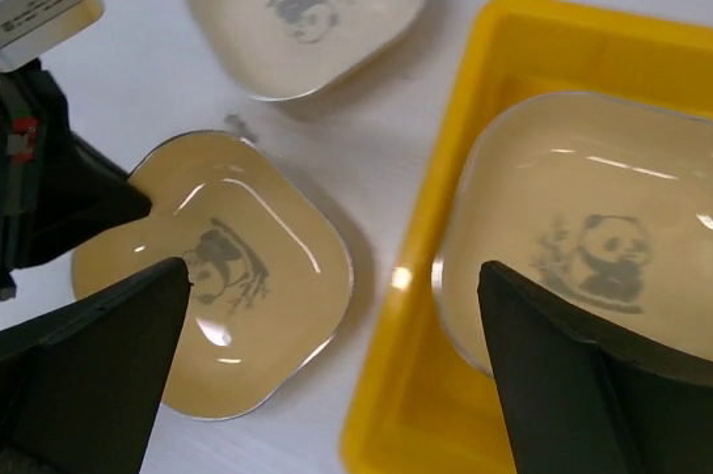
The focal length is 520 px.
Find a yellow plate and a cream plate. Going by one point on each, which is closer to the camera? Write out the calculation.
Yellow plate: pixel (214, 275), depth ≈ 31.9 cm
Cream plate: pixel (602, 249), depth ≈ 25.1 cm
Depths: 25.1 < 31.9
Closer: cream plate
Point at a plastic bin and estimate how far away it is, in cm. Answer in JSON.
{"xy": [549, 39], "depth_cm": 25.8}
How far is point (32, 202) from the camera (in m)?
0.206
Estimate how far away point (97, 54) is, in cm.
38.3
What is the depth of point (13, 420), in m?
0.073
